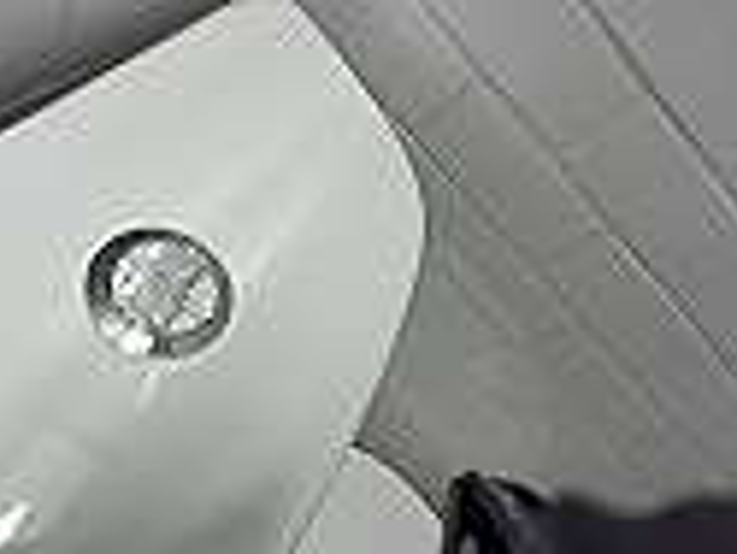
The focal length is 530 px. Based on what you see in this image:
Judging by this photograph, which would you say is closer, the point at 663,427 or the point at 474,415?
the point at 663,427

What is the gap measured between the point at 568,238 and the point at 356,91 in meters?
0.202

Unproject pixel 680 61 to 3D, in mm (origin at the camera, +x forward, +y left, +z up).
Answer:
(318, -190, 131)

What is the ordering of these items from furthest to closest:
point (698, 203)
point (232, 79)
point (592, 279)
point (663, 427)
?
point (663, 427) → point (592, 279) → point (698, 203) → point (232, 79)

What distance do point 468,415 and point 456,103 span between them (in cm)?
37.4

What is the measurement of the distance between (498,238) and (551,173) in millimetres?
75

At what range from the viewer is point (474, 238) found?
458mm

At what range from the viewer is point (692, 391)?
1.511 feet

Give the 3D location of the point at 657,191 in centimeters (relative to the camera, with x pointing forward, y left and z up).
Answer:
(36.8, -20.4, 6.0)

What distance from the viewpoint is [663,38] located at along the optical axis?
314mm

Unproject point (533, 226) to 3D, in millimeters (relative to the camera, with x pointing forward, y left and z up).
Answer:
(426, -134, 41)

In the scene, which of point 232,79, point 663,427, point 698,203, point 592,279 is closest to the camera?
point 232,79

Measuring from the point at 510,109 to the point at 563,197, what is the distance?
7.9cm

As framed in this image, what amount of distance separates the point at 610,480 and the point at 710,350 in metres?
0.233

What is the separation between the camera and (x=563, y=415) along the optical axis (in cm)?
55.1

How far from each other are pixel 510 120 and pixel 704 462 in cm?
39.9

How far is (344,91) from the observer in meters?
0.354

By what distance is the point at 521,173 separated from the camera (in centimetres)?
40.3

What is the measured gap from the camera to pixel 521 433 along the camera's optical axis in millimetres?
599

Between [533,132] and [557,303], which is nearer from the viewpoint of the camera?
[533,132]

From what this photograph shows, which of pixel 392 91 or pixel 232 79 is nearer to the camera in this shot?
pixel 232 79

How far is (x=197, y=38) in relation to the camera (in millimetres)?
304

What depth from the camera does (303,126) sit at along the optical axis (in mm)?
328
